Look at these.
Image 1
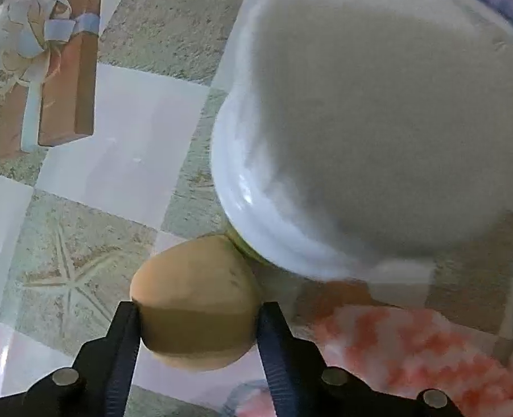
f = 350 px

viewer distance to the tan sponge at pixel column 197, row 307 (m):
0.115
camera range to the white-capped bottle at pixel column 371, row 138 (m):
0.043
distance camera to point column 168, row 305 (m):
0.114
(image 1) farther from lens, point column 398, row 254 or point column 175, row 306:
point column 175, row 306
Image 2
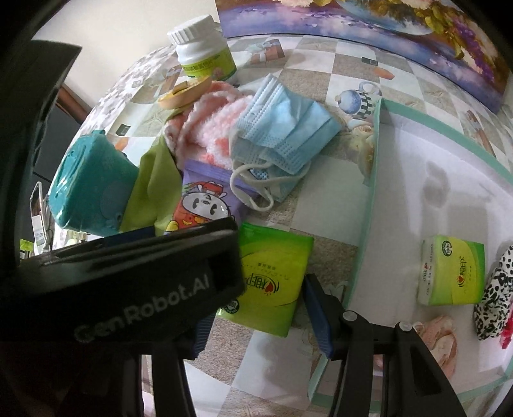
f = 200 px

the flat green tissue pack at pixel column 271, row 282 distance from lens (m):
0.104
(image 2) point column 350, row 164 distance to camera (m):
0.139
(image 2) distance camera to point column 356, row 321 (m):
0.068
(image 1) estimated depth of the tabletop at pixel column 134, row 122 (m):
0.143
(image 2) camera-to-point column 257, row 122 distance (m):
0.127
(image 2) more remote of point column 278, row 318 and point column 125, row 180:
point column 125, row 180
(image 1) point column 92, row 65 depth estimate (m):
0.144
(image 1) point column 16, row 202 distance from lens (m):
0.131
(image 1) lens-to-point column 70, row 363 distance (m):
0.126
